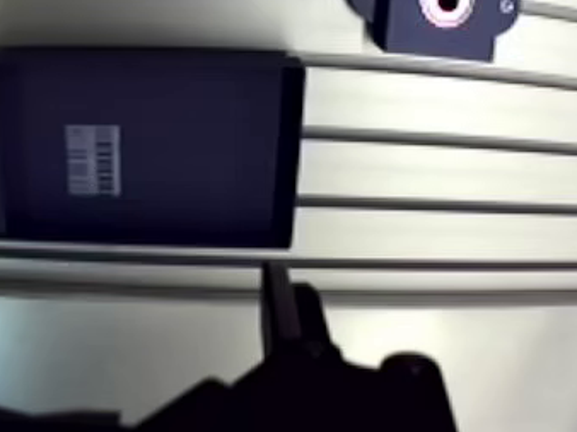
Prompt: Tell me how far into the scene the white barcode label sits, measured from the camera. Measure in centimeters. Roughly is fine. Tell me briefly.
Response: The range from the camera to the white barcode label is 43 centimetres.

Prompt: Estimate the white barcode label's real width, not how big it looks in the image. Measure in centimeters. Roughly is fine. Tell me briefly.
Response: The physical width of the white barcode label comes out to 4 centimetres.

